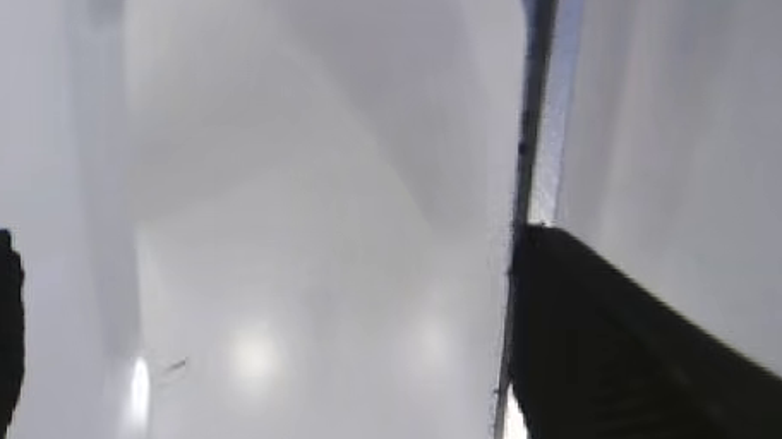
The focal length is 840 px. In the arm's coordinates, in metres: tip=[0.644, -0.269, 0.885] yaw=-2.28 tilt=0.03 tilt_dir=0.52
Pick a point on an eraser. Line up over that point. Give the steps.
Eraser: at (319, 240)
Going straight down, the gripper lands at: (265, 165)
Error right in the picture ≈ 0.011 m
Error up in the picture ≈ -0.016 m
Picture right, in the arm's axes = (cos(yaw), sin(yaw)) = (cos(-2.28), sin(-2.28)) = (-0.651, -0.759)
Picture up, in the arm's axes = (-sin(yaw), cos(yaw)) = (0.759, -0.651)
Move = error right · picture right + error up · picture up = 0.011 · (-0.651, -0.759) + (-0.016) · (0.759, -0.651) = (-0.019, 0.002) m
New position = tip + move = (0.644, -0.269) + (-0.019, 0.002) = (0.625, -0.267) m
Distance to move = √((-0.019)² + 0.002²) = 0.019 m
Lined up to begin with (within 0.02 m)? 0.019 < 0.02, so yes
